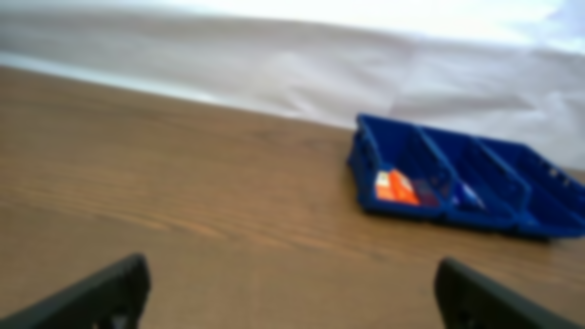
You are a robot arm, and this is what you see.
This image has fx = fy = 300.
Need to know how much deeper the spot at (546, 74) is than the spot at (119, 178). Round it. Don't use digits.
eighteen centimetres
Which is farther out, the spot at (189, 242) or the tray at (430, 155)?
the tray at (430, 155)
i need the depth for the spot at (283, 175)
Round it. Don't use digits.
forty-four centimetres
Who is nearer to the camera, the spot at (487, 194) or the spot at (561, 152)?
the spot at (487, 194)
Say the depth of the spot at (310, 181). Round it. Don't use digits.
forty-four centimetres
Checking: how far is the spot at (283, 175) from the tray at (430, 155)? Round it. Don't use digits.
twenty-one centimetres
